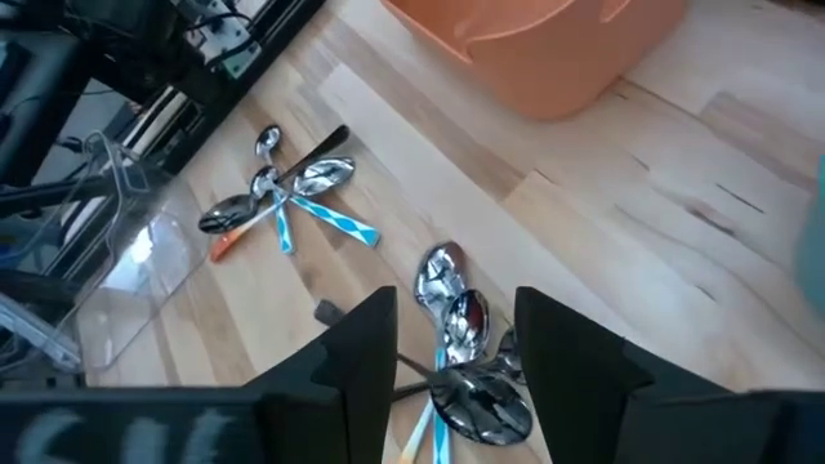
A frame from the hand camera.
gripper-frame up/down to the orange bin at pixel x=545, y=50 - up 7 cm
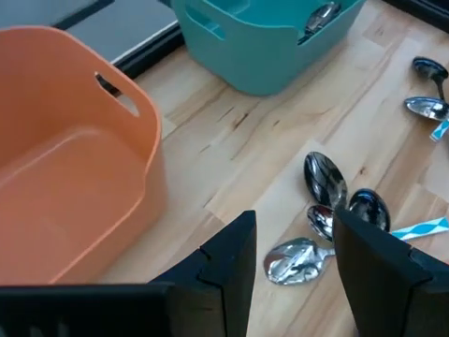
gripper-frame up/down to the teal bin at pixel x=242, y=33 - up 8 cm
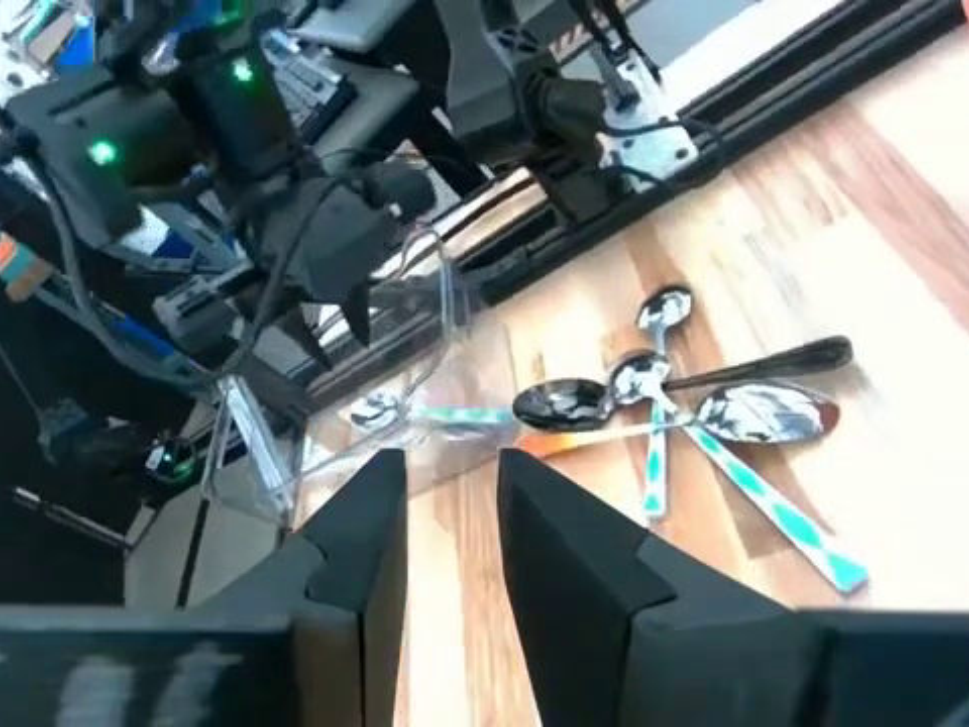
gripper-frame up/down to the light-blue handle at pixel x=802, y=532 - down 13 cm
